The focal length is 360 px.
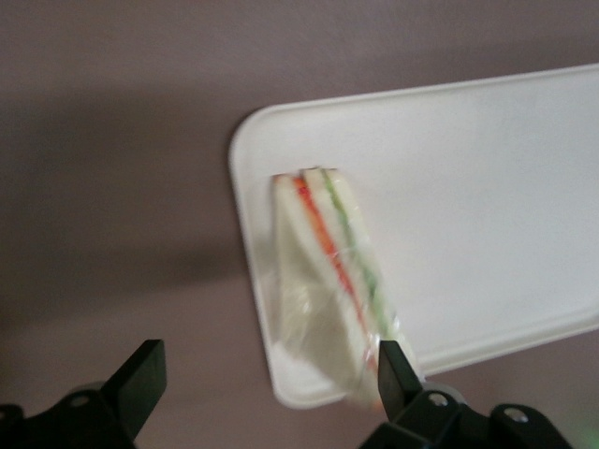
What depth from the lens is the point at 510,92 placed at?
0.865ft

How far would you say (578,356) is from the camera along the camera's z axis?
1.358ft

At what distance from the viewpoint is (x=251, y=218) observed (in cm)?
25.6

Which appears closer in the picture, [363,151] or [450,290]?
[363,151]

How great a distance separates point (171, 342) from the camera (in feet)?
0.944

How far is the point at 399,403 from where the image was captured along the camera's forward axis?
0.382 feet

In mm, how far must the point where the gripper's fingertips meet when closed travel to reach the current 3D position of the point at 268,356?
153

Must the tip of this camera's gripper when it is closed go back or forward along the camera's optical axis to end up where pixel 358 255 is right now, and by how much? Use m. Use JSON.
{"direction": "forward", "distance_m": 0.080}

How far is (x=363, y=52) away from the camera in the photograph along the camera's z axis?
0.761ft

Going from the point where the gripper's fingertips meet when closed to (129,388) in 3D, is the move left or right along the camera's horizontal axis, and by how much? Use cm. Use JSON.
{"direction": "left", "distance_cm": 4.4}

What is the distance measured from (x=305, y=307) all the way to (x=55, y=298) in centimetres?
18.1

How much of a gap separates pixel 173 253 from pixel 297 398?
0.179 metres

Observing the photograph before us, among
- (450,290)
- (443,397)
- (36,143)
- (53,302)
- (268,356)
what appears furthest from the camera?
(450,290)

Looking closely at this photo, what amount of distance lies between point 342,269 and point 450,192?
120 mm

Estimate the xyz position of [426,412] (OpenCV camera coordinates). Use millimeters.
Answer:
(34, 50, 99)

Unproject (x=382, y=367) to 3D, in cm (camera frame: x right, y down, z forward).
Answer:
(3.1, 5.3, 13.9)

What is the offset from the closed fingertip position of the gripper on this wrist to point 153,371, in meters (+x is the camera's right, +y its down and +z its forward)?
(-0.044, 0.002, -0.027)

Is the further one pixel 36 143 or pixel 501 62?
pixel 501 62

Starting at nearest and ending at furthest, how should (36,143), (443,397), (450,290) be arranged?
1. (443,397)
2. (36,143)
3. (450,290)

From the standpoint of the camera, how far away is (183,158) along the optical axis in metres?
0.234

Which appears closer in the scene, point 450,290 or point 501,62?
point 501,62

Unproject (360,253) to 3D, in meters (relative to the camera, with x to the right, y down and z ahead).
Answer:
(0.040, 0.017, 0.247)

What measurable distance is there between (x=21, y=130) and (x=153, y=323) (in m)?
0.154

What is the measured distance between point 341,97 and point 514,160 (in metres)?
0.155

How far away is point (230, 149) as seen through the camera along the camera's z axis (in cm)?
23.8

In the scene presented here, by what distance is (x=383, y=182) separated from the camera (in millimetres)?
269

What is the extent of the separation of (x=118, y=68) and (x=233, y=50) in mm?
66
